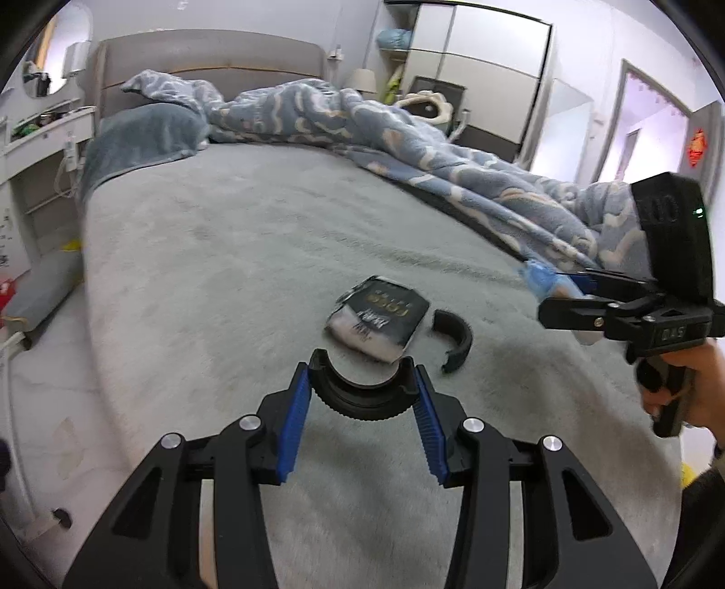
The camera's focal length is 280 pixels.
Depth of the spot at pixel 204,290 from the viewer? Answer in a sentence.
The spot at pixel 204,290 is at a depth of 8.1 in.
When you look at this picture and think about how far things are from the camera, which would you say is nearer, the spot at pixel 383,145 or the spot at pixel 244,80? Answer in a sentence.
Of the spot at pixel 383,145 and the spot at pixel 244,80, the lower depth value goes to the spot at pixel 383,145.
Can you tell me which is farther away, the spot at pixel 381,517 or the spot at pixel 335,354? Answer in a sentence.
Measured from the camera, the farther of the spot at pixel 381,517 and the spot at pixel 335,354 is the spot at pixel 335,354.
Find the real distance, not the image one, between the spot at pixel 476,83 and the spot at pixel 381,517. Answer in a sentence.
The distance separating the spot at pixel 476,83 and the spot at pixel 381,517 is roughly 90.4 in.
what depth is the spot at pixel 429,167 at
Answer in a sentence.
The image puts the spot at pixel 429,167 at a depth of 18.9 in.
